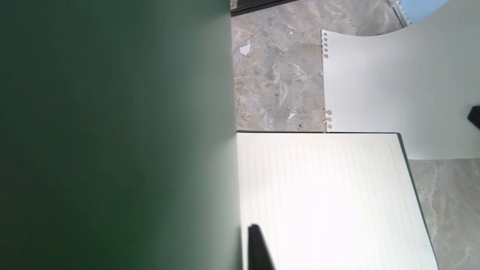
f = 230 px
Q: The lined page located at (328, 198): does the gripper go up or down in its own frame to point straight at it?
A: Down.
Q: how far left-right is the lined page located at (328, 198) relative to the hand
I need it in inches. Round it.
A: 4 inches right.
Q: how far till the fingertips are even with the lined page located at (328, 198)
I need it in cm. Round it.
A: 13 centimetres.
